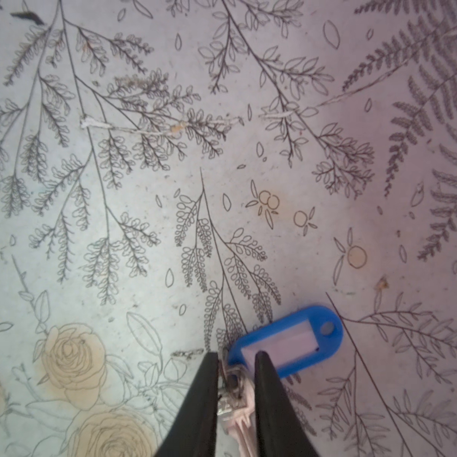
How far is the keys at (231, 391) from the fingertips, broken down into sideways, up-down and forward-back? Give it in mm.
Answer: 1 mm left, then 15 mm down, then 1 mm forward
